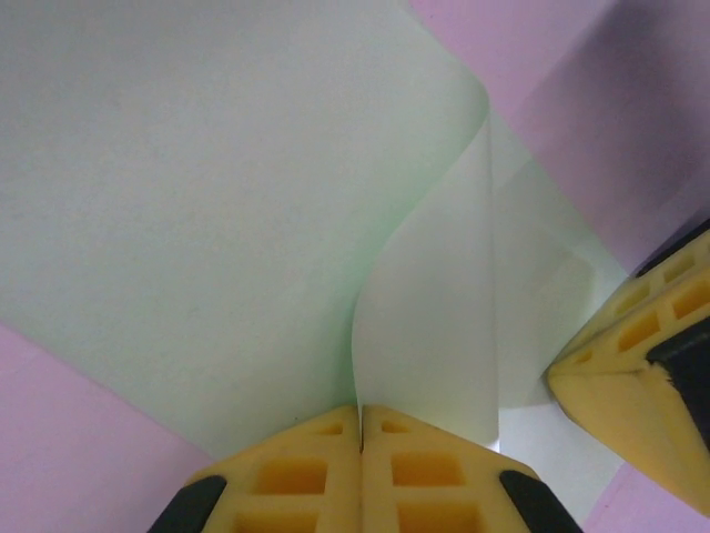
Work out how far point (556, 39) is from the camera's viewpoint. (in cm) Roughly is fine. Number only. 11
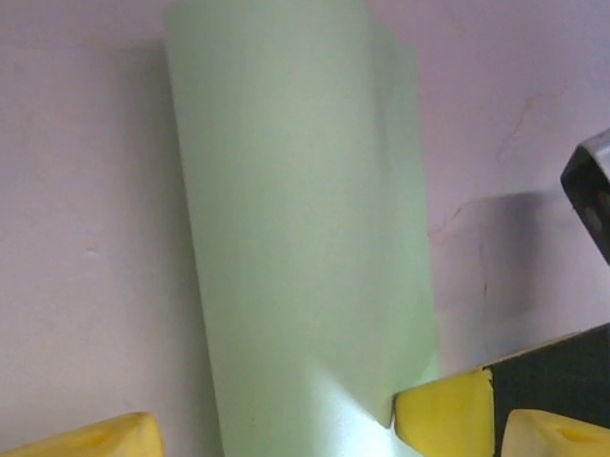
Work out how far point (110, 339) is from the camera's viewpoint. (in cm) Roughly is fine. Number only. 11
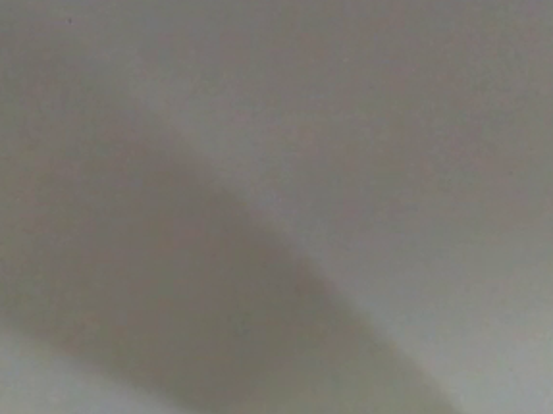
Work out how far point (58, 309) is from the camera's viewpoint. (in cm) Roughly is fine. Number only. 8
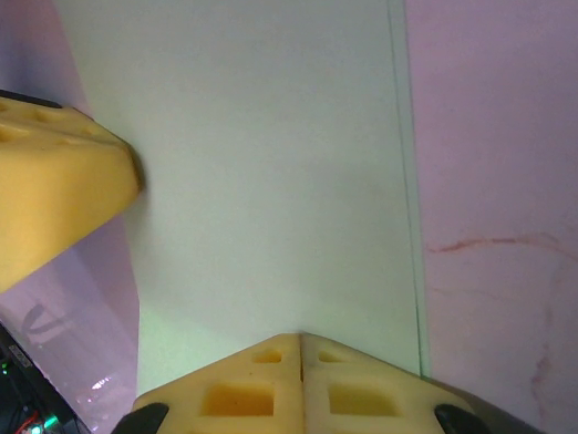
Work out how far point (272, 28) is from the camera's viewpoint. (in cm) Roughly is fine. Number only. 7
